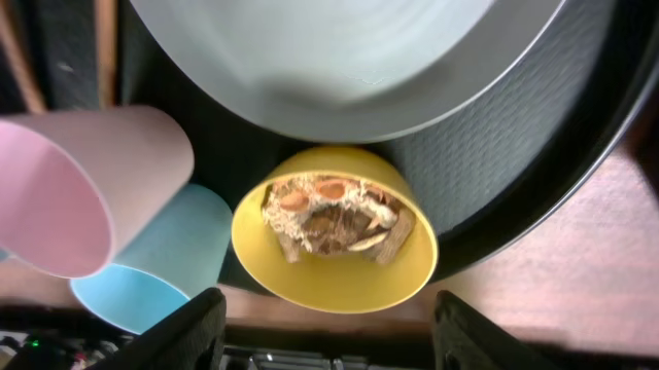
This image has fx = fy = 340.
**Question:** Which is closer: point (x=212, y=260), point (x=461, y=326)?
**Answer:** point (x=461, y=326)

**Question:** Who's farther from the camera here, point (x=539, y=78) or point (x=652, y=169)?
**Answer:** point (x=652, y=169)

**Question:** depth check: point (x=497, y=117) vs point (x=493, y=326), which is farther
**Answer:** point (x=497, y=117)

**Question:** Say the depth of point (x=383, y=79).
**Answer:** around 174 millimetres

